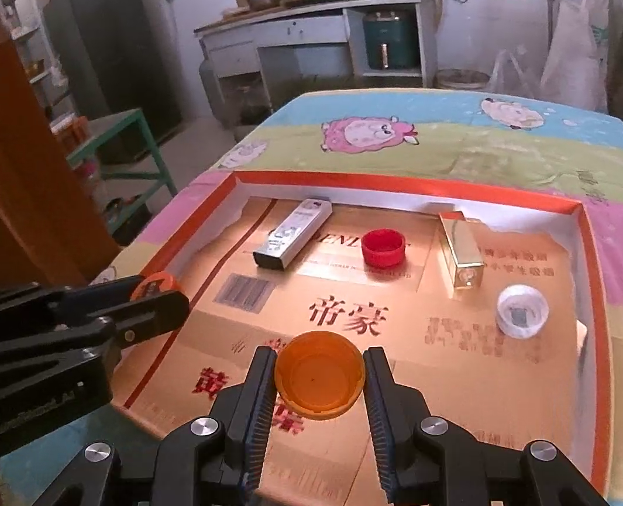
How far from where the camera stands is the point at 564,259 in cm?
20.3

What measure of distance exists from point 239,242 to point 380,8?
1553 mm

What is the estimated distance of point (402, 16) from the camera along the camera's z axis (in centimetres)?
132.9

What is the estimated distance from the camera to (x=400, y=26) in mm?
1365

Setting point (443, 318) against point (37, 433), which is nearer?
point (37, 433)

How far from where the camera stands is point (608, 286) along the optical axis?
187mm

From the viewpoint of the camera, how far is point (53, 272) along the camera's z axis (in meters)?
0.273

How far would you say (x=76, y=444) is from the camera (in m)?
0.181

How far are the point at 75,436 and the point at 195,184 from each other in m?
0.294

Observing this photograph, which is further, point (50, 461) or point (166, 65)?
point (166, 65)

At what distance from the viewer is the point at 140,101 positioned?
7.553 ft

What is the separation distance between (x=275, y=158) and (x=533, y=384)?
1.150ft

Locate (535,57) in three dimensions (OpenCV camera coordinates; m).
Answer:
(1.130, -1.015, 1.383)

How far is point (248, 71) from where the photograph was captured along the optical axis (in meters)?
1.744

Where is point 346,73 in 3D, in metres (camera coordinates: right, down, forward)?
(0.179, -0.966, 1.775)

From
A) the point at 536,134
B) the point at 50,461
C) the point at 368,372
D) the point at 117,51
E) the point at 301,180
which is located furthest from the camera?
the point at 117,51

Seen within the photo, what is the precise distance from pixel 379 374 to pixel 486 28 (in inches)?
78.15

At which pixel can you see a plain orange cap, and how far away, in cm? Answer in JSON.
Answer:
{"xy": [319, 380], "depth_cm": 11.4}
